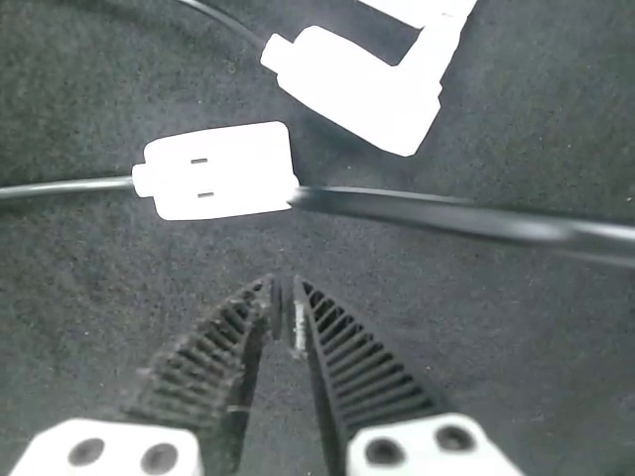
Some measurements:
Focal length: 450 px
The estimated depth of the surface at (521, 460) from the camera is 21.7cm.
Between the surface at (508, 176) and the surface at (514, 403), the one more in the foreground is the surface at (508, 176).
The nearer to the camera, of the surface at (354, 349) and the surface at (376, 183), is the surface at (354, 349).
